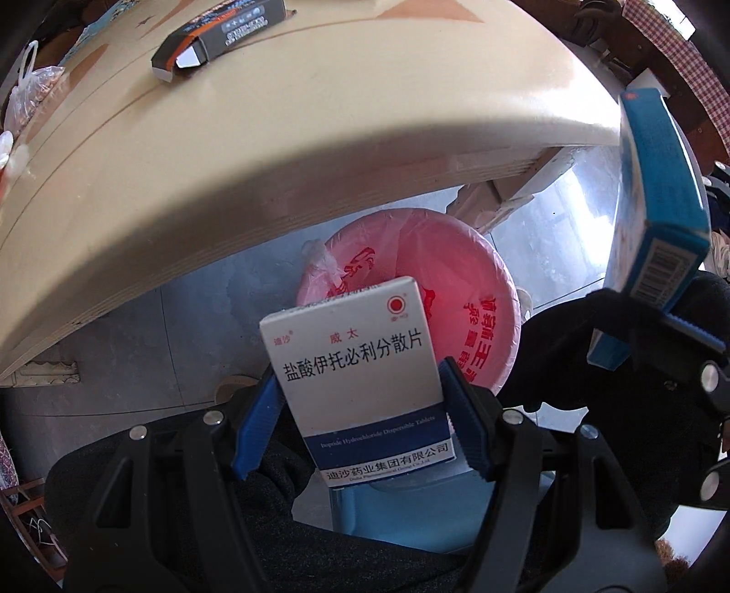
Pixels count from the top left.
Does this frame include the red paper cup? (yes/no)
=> No.
Find the pink-lined bin. Give the pixel, then the depth in centimetres.
=> (461, 292), 40.1 cm
Depth estimate for the white medicine box located at (356, 365), please. I need it in centimetres.
=> 10.0 cm.
